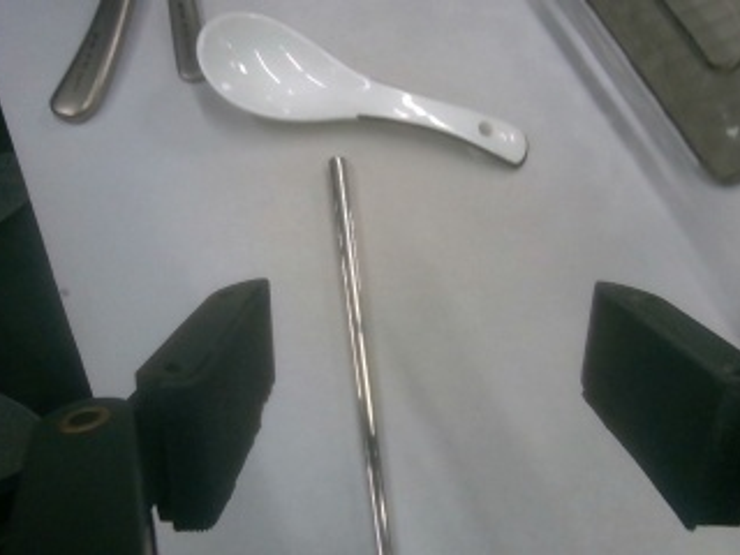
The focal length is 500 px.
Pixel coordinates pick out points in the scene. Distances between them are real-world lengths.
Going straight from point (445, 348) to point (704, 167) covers 13.3 cm.
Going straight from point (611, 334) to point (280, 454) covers 12.3 cm.
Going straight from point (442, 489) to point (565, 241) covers 10.4 cm.
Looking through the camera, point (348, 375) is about 18.1 cm away.
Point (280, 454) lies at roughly 17.4 cm from the camera.
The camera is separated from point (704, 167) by 20.3 cm.
